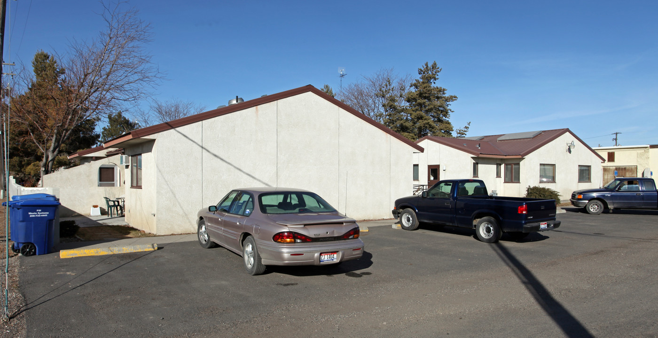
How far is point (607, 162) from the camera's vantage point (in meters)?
37.2

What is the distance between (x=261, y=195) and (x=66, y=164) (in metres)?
27.4

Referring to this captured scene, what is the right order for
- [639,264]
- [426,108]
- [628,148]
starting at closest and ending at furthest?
[639,264], [628,148], [426,108]

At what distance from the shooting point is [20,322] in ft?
15.5

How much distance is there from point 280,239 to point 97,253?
4.54 metres

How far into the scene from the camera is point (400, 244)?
33.9 feet

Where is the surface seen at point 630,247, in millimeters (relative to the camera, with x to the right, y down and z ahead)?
(7344, 1915, 10062)

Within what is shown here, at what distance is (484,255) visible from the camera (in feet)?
29.6

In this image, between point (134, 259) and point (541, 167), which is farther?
point (541, 167)

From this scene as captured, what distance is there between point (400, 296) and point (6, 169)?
543 cm

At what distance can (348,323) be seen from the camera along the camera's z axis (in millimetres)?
4859

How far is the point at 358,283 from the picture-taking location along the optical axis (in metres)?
6.64

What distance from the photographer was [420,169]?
2570 centimetres

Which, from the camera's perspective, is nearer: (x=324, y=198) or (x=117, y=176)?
(x=324, y=198)

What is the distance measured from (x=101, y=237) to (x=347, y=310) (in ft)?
28.0

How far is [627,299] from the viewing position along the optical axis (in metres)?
5.82

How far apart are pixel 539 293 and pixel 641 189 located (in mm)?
15521

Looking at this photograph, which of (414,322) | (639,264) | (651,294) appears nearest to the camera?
(414,322)

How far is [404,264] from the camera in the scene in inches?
319

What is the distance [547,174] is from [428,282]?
2298cm

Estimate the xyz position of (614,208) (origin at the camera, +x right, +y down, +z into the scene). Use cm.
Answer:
(1355, 190, 1961)

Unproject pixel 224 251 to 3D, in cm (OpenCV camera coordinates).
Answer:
(-230, 181, 909)
